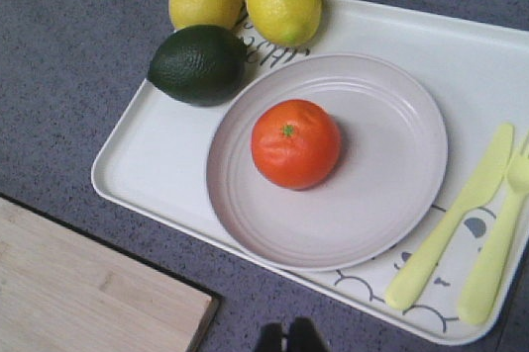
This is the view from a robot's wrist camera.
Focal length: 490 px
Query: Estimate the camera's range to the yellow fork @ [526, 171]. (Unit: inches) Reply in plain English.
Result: The yellow fork @ [526, 171] lies at roughly 14.4 inches from the camera.
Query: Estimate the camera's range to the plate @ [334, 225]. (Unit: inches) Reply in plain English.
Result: The plate @ [334, 225] lies at roughly 15.6 inches from the camera.
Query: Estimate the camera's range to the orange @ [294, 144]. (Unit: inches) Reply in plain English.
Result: The orange @ [294, 144] lies at roughly 14.4 inches from the camera.
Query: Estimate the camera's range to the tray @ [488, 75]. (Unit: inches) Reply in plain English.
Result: The tray @ [488, 75] lies at roughly 16.1 inches from the camera.
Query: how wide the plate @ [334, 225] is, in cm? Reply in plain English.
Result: The width of the plate @ [334, 225] is 19.8 centimetres.
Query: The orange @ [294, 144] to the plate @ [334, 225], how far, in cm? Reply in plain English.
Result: The straight-line distance between the orange @ [294, 144] and the plate @ [334, 225] is 7.6 centimetres.
